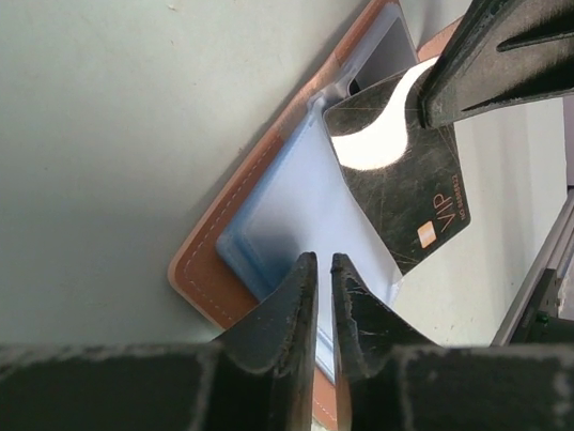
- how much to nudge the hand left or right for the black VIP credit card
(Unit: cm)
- 3 cm right, approximately.
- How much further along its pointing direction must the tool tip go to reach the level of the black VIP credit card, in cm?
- Still 5 cm.
